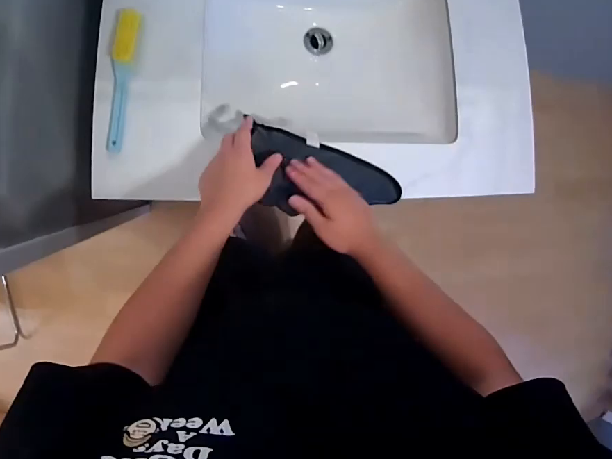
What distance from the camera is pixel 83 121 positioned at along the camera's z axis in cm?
73.4

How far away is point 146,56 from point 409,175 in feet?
1.545

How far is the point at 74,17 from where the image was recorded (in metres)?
0.637

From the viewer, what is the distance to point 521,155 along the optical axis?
73.1cm

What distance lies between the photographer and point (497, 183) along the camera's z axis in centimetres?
73.5

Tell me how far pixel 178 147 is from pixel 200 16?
0.722 ft

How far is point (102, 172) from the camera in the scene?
613mm

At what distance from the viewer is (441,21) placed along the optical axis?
2.319 ft

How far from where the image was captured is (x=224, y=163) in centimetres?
56.8

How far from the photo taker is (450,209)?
5.205 feet

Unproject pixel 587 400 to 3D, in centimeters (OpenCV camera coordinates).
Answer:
(163.6, 106.7, 195.8)

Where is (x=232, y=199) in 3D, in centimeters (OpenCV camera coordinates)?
(-9.1, -3.7, 52.7)

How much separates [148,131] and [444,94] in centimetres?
52.1

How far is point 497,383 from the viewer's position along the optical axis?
0.377m

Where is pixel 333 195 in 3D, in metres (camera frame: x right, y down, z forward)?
(0.039, -0.048, 0.604)
